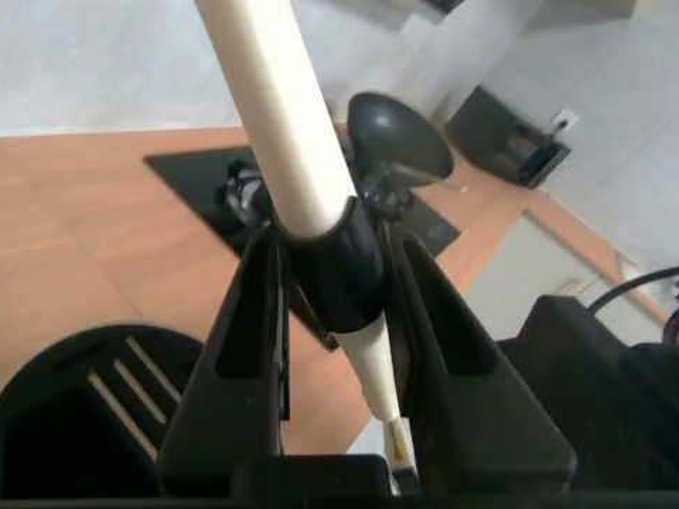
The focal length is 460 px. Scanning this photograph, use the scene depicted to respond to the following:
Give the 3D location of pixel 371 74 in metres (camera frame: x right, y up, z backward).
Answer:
(0.075, 0.436, -1.128)

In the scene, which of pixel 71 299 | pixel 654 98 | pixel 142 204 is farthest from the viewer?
pixel 654 98

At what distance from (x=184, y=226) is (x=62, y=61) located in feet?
0.85

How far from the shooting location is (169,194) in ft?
2.17

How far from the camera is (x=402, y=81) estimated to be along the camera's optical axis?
1.30m

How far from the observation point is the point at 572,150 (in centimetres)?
173.4

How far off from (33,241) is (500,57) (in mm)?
1720

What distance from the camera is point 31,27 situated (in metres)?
0.50

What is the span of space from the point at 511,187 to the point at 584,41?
0.55 m

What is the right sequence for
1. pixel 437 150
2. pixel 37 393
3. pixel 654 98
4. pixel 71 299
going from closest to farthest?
1. pixel 37 393
2. pixel 71 299
3. pixel 437 150
4. pixel 654 98

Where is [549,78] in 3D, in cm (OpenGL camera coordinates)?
(75.0, 63.1, -171.4)

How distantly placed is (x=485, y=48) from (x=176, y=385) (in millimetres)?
1635

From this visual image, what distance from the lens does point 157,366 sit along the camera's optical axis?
23.8cm

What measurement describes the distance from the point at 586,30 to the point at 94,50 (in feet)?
5.40

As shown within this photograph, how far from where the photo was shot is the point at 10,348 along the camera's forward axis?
395 millimetres

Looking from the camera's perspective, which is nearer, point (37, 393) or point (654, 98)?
point (37, 393)

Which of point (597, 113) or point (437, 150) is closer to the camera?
point (437, 150)

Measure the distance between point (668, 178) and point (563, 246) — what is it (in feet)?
1.54

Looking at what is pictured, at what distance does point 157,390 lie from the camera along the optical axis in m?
0.23

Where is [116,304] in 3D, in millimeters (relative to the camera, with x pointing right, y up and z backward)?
(-254, -57, -503)

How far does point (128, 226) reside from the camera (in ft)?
1.94

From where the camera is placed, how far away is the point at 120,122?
675 millimetres

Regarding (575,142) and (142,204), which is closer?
(142,204)
